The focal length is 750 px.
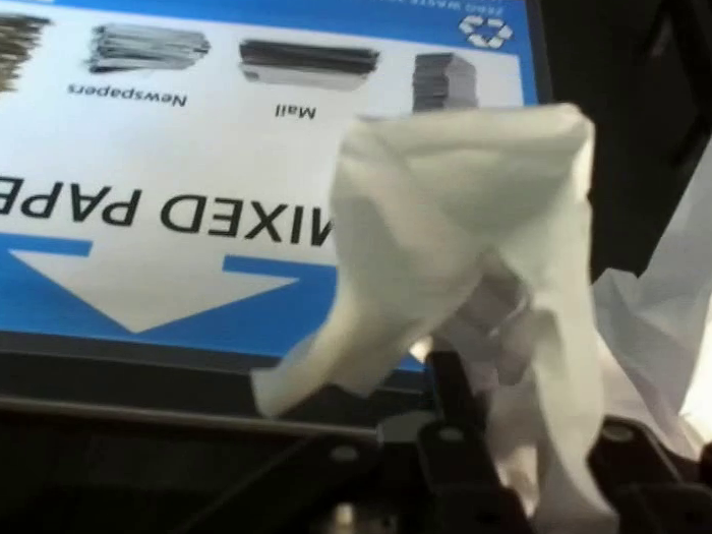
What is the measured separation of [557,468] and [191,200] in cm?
18.4

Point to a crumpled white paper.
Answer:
(555, 233)

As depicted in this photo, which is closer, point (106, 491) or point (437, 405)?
point (437, 405)

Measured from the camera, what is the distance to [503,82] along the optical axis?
324 mm

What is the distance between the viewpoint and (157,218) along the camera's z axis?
0.861ft

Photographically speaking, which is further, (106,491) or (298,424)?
(106,491)

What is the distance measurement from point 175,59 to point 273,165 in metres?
0.072

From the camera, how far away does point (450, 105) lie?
0.311 m

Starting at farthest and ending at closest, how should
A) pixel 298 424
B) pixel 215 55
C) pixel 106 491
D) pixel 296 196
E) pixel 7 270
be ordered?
pixel 106 491 → pixel 215 55 → pixel 296 196 → pixel 7 270 → pixel 298 424

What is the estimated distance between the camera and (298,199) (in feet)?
0.896

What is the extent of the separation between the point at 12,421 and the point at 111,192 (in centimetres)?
8.6

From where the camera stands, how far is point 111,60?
0.311 metres

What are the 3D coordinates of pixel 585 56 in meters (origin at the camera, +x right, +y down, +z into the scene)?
(0.103, -0.095, 0.340)

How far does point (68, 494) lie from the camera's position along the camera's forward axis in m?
0.562

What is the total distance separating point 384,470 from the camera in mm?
120

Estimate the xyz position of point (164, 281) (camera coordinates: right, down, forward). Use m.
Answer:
(-0.063, 0.005, 0.247)

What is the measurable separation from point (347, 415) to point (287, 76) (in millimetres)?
156

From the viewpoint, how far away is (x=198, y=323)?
0.782 ft
